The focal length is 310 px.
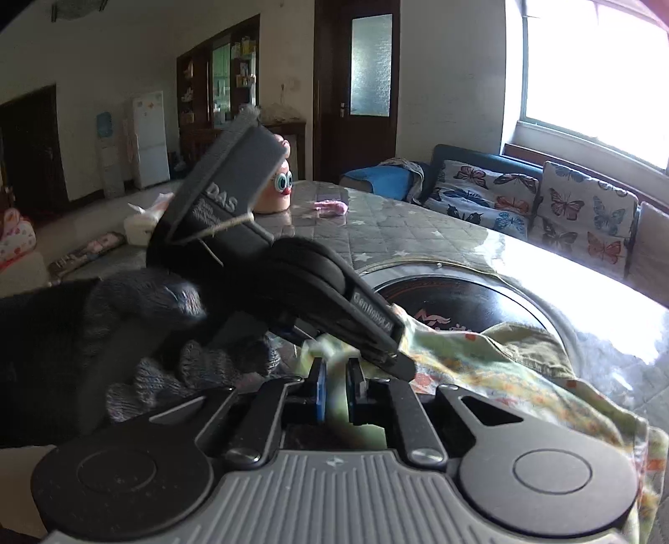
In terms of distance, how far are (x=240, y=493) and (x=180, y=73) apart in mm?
5565

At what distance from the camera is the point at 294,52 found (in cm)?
226.6

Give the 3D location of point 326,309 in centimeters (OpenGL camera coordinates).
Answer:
(-0.4, -0.9, -14.2)

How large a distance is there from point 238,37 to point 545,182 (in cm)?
361.7

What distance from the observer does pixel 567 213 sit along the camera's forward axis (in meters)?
1.272

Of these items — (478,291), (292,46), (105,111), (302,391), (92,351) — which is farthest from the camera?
(105,111)

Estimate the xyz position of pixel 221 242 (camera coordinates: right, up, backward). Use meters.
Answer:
(-0.051, 0.022, -0.134)

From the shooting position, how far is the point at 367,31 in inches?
79.79

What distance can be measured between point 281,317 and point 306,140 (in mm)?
2857

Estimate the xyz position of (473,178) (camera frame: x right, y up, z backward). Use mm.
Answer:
(810, 658, -1605)

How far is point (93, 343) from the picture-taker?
0.388 ft

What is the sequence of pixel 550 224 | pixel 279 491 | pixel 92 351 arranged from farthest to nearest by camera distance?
pixel 550 224 → pixel 92 351 → pixel 279 491

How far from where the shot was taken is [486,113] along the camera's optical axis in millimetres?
1571

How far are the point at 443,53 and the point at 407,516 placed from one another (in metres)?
2.308

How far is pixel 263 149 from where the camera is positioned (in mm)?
140

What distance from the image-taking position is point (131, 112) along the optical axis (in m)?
3.255

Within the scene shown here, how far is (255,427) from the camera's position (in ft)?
0.215

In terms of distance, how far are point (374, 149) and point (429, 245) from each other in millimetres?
2256

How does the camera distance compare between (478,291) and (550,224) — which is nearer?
(478,291)

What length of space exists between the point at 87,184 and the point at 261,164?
5247 millimetres

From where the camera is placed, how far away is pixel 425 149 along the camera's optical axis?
1.942m

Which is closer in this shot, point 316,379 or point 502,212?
point 316,379

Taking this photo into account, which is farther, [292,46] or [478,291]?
[292,46]
